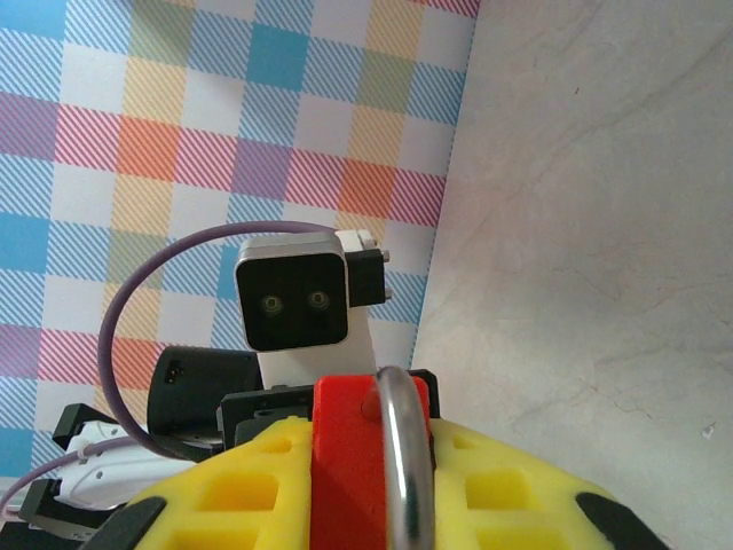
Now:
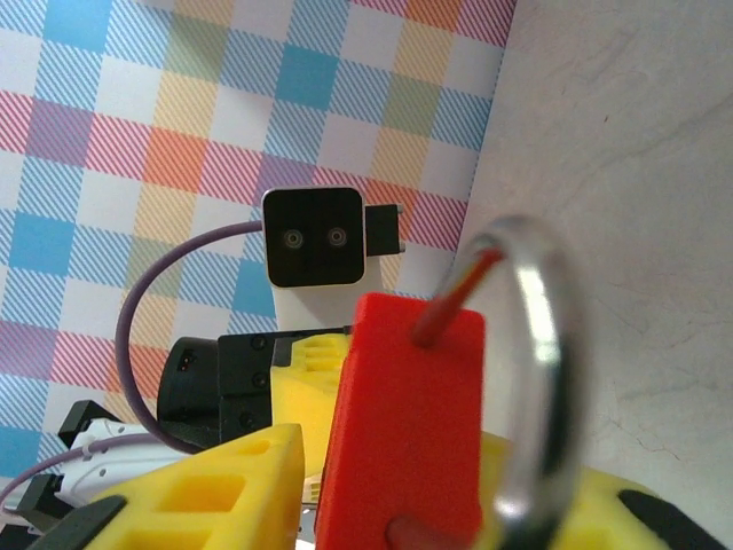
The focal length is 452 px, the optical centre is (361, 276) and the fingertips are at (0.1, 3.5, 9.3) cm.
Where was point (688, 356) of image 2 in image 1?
[659, 321]
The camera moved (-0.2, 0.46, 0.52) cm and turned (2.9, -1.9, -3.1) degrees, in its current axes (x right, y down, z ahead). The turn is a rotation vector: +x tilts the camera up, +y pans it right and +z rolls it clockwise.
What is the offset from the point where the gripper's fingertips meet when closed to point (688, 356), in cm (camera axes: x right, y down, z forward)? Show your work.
Match in image 1: (659, 321)
Lens distortion: small
Without the rotation = (659, 321) rotated by (-2.9, 1.9, 3.1) degrees = (680, 363)
Shift in x = 680 − 688 = -8 px, too small to triangulate
Depth by eye ≈ 27.1 cm
Right of the camera ≈ 19.9 cm
Down from the camera ≈ 4.9 cm
From the fingertips = (right, down, depth) − fingertips = (19.9, 4.9, 27.1) − (0.1, 3.5, 9.3) = (19.8, 1.4, 17.8) cm
Would the fingertips close on that exact spot? no
